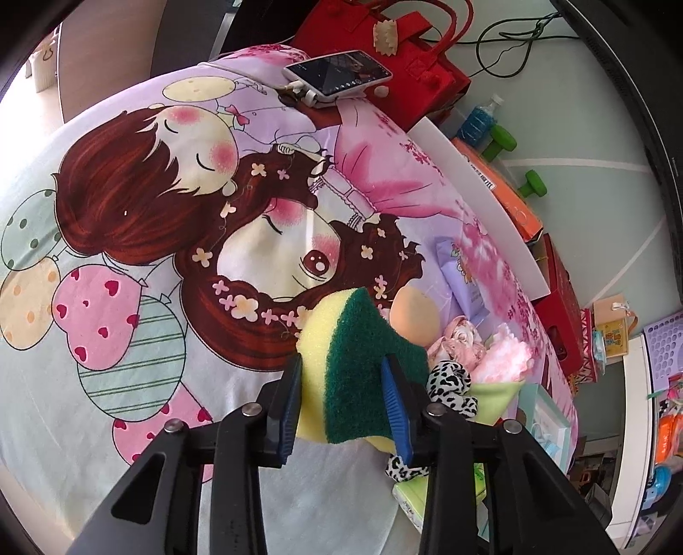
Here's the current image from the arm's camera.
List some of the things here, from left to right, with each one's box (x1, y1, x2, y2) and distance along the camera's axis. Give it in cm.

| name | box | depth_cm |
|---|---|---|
| white smartphone | [283, 50, 392, 103] | 23.9 |
| leopard print scrunchie | [385, 360, 478, 482] | 14.5 |
| beige makeup sponge | [389, 285, 441, 348] | 19.8 |
| pink hair scrunchie | [427, 316, 486, 374] | 20.0 |
| purple tissue packet | [436, 238, 489, 326] | 24.1 |
| orange box | [452, 138, 543, 243] | 35.5 |
| blue plastic bottle | [456, 94, 503, 148] | 44.8 |
| green dumbbell | [482, 125, 517, 162] | 44.2 |
| green dumbbell | [517, 170, 547, 198] | 47.7 |

